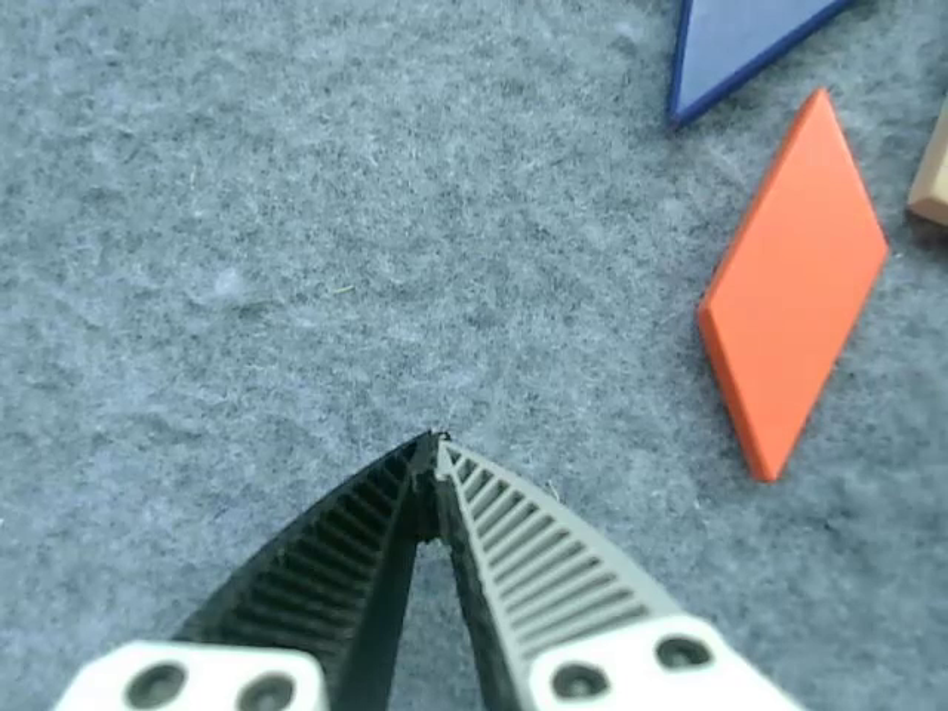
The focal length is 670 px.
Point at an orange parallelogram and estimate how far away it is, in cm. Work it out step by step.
Location: (797, 282)
Edge pixels: (727, 252), (857, 317)
Apparent size = √((857 - 727)² + (317 - 252)²) = 145 px
Actual size ≈ 2.6 cm
Distance = focal length · actual size / apparent size = 670 · 2.6 / 145 = 12.0 cm
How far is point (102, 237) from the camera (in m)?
0.14
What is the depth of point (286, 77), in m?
0.14
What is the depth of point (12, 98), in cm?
14.5
